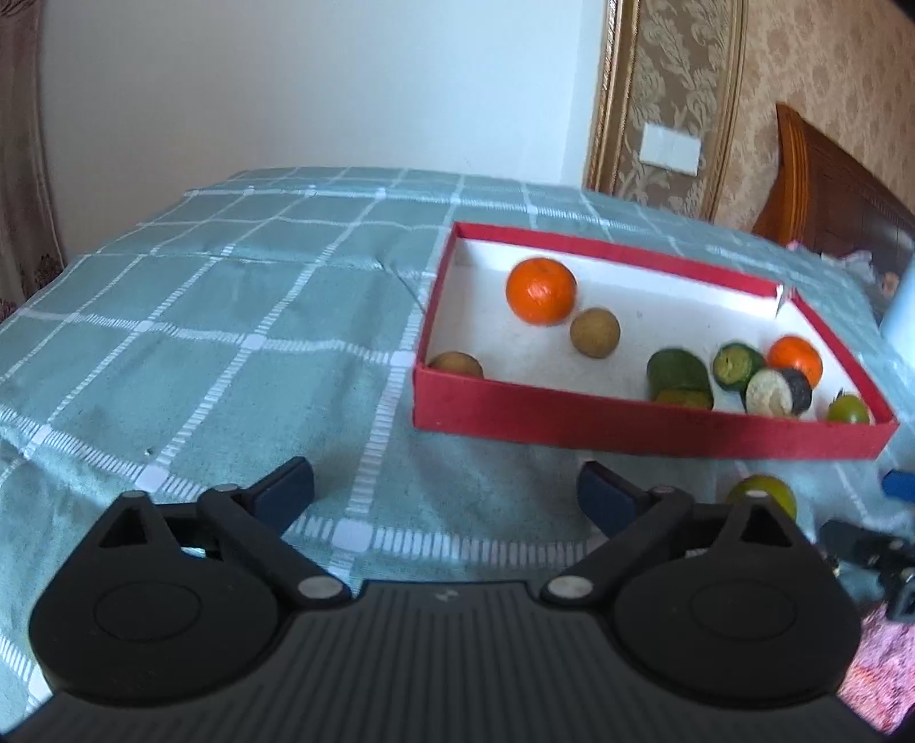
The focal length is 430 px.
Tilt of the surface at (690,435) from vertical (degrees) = 6
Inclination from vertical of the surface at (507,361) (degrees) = 89
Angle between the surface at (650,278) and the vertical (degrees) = 23
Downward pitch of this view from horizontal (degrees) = 38
